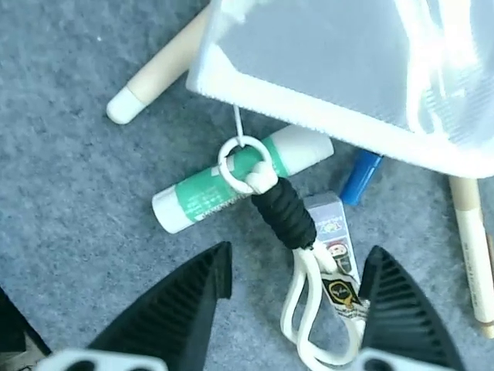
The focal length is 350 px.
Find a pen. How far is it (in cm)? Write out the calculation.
Location: (158, 73)
Endpoints: (112, 119), (203, 31)
Apparent span = √((203 − 112)² + (119 − 31)²) = 127 px
True span ≈ 5.3 cm
Depth = focal length × true span / apparent span = 350 × 5.3 / 127 = 14.6 cm
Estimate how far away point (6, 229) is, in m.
0.170
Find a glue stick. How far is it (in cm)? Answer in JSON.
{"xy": [208, 191], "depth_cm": 14.9}
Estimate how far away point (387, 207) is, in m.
0.172
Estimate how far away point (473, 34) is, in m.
0.150
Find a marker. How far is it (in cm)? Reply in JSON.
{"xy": [358, 176], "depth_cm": 15.8}
